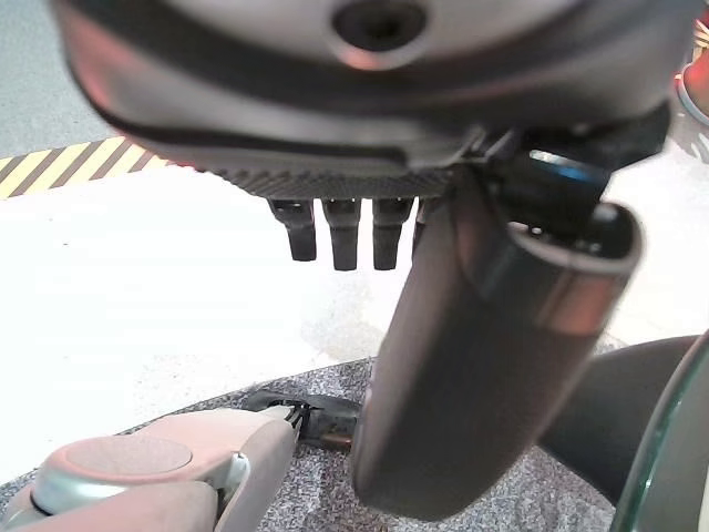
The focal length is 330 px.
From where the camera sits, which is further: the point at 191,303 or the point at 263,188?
the point at 191,303

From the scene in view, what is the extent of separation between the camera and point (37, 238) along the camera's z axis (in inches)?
21.91

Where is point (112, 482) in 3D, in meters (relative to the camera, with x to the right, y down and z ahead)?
(-0.114, 0.089, 0.149)

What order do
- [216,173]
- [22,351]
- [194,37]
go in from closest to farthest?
[194,37] → [216,173] → [22,351]

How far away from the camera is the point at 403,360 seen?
9.5 cm

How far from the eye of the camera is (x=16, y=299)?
0.52 meters

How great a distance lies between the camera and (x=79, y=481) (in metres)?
0.14

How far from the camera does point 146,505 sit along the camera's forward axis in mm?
142

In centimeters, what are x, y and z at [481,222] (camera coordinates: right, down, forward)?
(2.2, -1.2, 6.6)

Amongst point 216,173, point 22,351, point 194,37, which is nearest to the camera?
point 194,37

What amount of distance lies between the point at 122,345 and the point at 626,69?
0.65 m

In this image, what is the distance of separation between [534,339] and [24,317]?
72.2 centimetres

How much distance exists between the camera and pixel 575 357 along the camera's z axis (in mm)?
71

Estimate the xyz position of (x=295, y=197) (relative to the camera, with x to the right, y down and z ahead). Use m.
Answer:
(-0.019, -0.022, 0.086)

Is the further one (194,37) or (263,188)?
(263,188)

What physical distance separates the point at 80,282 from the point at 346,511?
55.7 cm

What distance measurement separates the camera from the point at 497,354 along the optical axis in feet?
0.24

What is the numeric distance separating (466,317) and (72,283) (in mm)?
690

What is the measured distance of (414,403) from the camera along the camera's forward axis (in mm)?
91

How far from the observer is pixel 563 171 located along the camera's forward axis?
57 mm

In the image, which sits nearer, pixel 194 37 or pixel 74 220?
pixel 194 37

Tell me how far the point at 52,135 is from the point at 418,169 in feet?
2.90

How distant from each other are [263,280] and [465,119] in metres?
0.57
